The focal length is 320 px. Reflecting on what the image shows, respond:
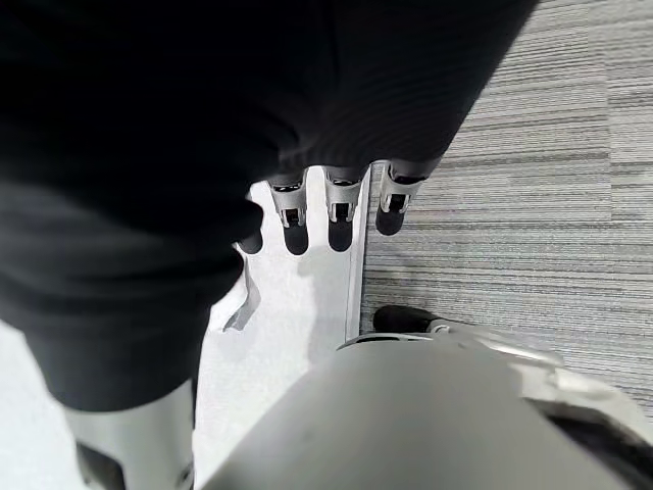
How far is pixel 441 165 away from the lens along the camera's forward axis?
567 millimetres

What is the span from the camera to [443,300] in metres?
0.56

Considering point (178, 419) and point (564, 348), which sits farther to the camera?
point (564, 348)

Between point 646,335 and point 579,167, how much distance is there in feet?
0.88

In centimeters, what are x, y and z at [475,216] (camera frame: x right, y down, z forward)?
(27.9, -7.4, 54.7)

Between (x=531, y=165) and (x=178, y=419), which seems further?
(x=531, y=165)

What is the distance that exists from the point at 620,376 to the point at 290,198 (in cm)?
61.1

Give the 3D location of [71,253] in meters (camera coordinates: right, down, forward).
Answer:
(-0.037, -0.001, 0.049)

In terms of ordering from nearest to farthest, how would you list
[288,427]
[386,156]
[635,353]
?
1. [386,156]
2. [288,427]
3. [635,353]

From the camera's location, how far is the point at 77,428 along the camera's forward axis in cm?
6.2

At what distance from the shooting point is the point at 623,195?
1.579 feet

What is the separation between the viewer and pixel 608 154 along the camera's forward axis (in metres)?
0.49

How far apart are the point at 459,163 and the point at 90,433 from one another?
0.61 meters

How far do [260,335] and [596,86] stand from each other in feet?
2.11

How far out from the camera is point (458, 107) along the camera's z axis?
2.89 inches

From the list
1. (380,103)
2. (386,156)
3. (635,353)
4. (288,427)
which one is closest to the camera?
(380,103)

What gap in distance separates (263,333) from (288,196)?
0.275 feet

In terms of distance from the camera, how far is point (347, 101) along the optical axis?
0.07 metres

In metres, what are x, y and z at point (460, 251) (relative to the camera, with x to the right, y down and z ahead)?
(0.256, -0.015, 0.553)

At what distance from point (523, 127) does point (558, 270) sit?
23.7 cm

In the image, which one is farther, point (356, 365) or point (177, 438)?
point (356, 365)

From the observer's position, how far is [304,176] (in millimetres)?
147

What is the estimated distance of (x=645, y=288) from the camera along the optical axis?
471mm
